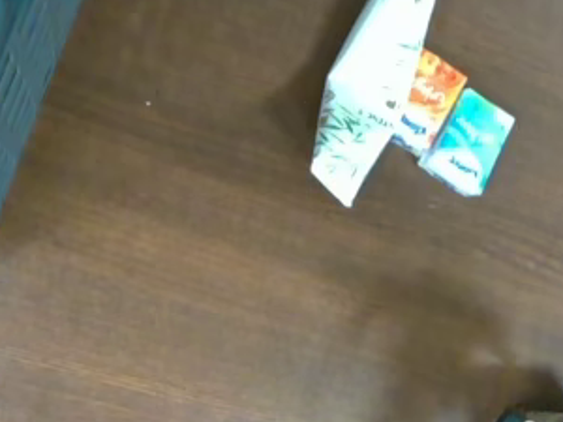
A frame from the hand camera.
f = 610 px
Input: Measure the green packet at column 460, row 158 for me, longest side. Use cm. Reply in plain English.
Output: Maybe 7.7 cm.
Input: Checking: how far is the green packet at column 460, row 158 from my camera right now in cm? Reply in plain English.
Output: The depth is 48.8 cm.
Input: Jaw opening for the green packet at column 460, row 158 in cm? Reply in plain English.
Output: I'd estimate 5.2 cm.
